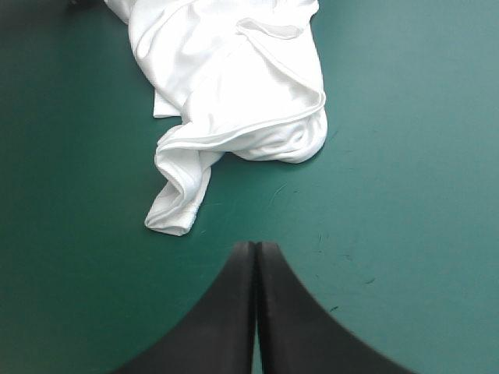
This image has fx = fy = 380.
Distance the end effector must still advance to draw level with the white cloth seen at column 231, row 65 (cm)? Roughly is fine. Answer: 36 cm
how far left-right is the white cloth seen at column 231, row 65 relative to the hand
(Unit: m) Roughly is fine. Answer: Left by 0.02 m
